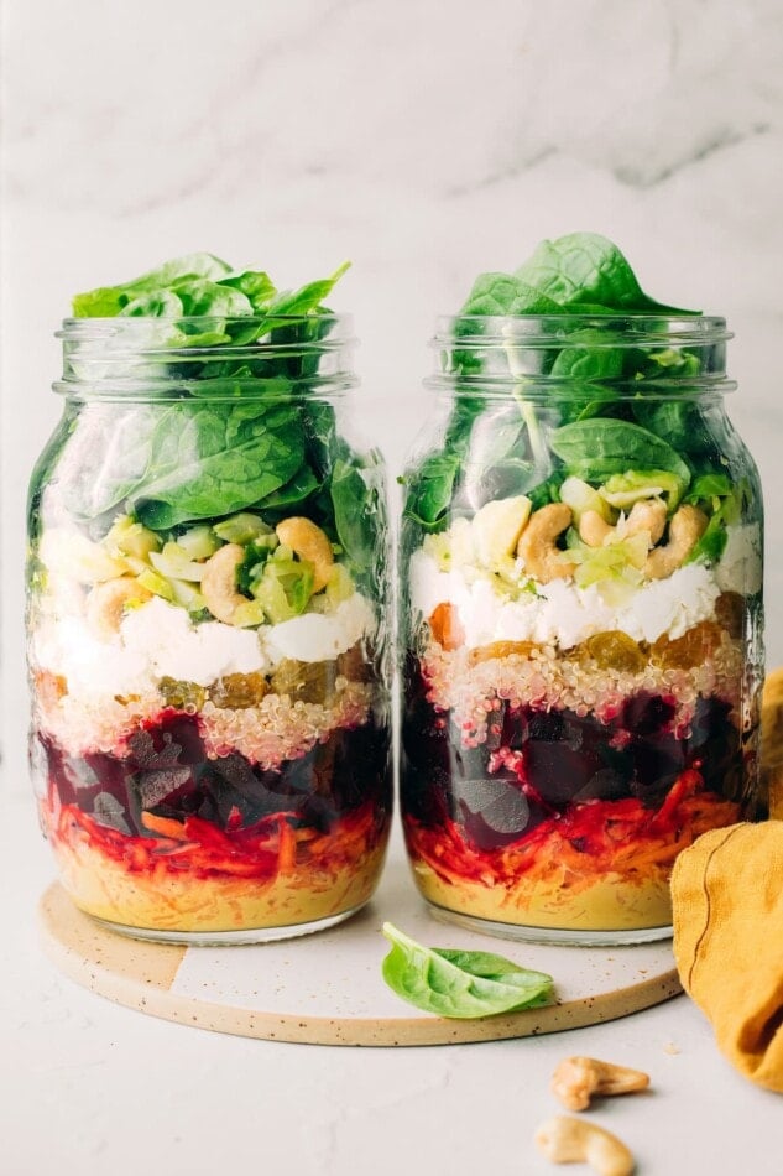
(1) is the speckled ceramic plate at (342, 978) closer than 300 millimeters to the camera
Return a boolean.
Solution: false
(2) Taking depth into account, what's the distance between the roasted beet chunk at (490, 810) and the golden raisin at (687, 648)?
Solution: roughly 71 millimeters
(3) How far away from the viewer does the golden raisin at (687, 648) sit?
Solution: roughly 624 millimeters
